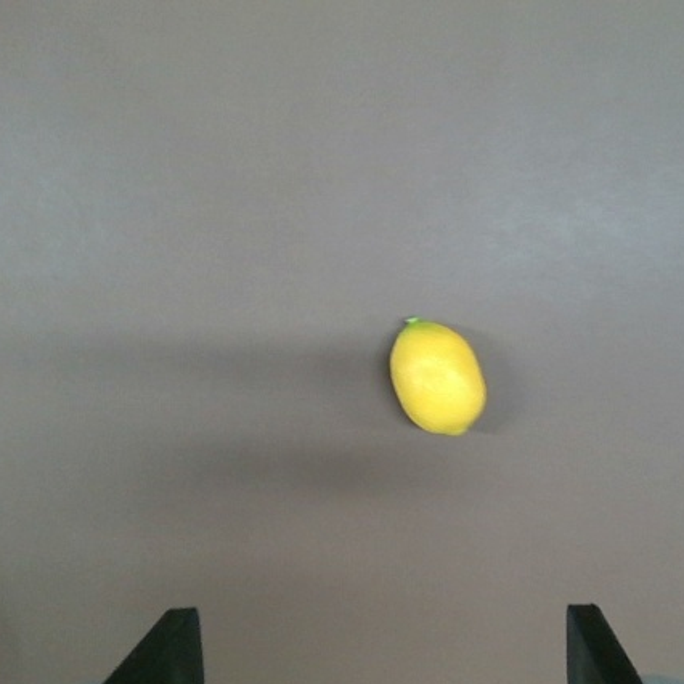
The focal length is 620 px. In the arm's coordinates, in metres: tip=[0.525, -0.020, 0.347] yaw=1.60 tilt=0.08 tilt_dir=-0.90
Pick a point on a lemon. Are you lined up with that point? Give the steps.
Lemon: at (434, 368)
Spot straight below the gripper: (432, 408)
Gap right in the picture ≈ 0.002 m
Gap up in the picture ≈ 0.029 m
Picture right, in the arm's axes = (cos(yaw), sin(yaw)) = (cos(1.60), sin(1.60)) = (-0.029, 1.000)
Picture up, in the arm's axes = (-sin(yaw), cos(yaw)) = (-1.000, -0.029)
Move = gap right · picture right + gap up · picture up = 0.002 · (-0.029, 1.000) + 0.029 · (-1.000, -0.029) = (-0.029, 0.001) m
Target = tip + move = (0.525, -0.020) + (-0.029, 0.001) = (0.496, -0.019) m
Length of the move = √((-0.029)² + 0.001²) = 0.029 m
Lined up (within 0.02 m)? 0.029 ≥ 0.02, so no
